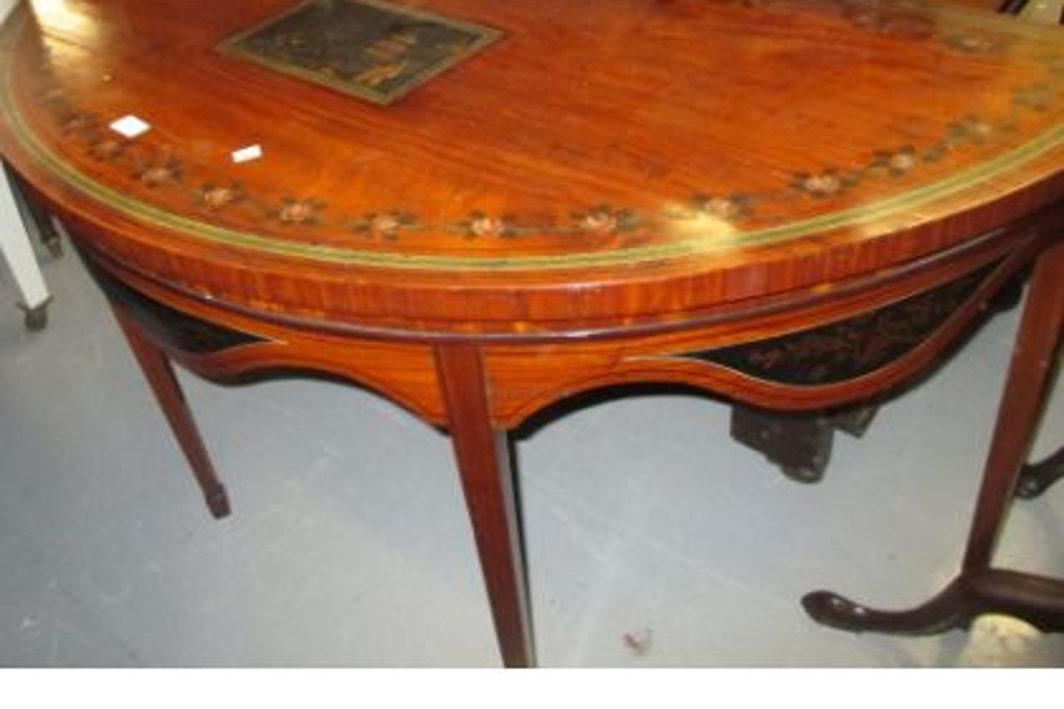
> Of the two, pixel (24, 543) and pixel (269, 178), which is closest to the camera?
Pixel (269, 178)
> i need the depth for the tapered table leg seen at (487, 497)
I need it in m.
2.06 m
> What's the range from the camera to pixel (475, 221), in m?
1.89 m
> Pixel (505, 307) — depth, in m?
1.82 m
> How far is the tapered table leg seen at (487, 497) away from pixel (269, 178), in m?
0.55 m
